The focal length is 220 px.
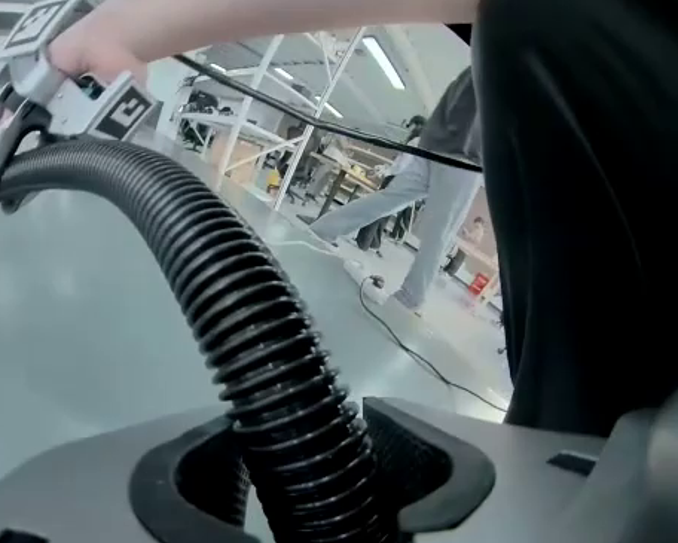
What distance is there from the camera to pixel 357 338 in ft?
1.471

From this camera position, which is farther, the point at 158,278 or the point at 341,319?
the point at 341,319

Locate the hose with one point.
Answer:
(237, 299)

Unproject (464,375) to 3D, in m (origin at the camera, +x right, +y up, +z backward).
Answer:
(0.341, -0.270, -0.529)

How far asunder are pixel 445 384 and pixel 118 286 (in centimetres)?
64.9

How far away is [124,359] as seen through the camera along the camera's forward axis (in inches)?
6.79

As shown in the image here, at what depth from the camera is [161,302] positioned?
0.879 ft

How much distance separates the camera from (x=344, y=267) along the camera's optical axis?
76.2 cm

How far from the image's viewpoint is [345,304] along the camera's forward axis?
0.550 meters

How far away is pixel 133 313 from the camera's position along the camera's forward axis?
0.226 metres

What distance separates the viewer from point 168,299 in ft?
0.922

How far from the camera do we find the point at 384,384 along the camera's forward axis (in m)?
0.364

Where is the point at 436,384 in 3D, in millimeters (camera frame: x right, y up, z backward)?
(215, -239, -435)

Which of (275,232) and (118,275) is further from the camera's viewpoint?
(275,232)

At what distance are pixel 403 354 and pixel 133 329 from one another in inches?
19.64

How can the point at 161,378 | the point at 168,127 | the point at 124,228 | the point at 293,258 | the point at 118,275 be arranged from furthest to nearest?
the point at 168,127
the point at 293,258
the point at 124,228
the point at 118,275
the point at 161,378

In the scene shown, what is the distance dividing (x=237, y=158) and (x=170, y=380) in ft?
6.878

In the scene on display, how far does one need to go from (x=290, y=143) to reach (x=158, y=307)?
1.836 m
